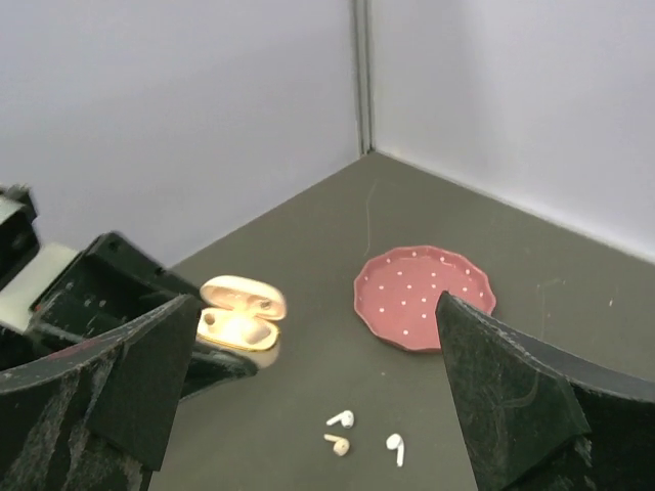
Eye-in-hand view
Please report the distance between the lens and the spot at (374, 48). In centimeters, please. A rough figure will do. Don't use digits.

eighty-four centimetres

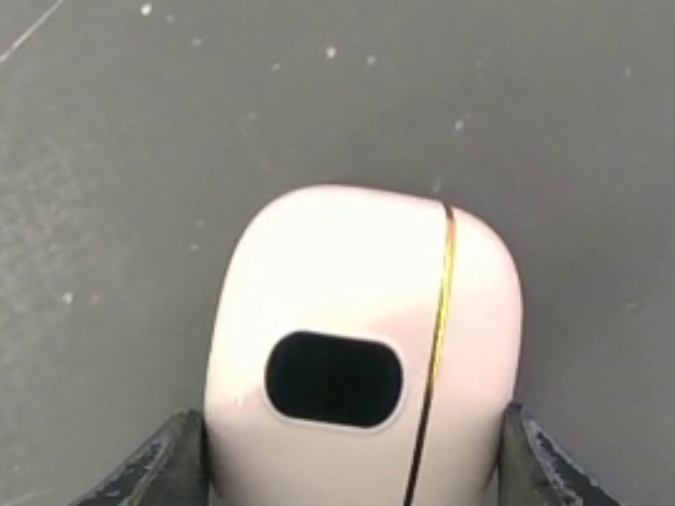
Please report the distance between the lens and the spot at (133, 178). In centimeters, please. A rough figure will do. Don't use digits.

fifteen centimetres

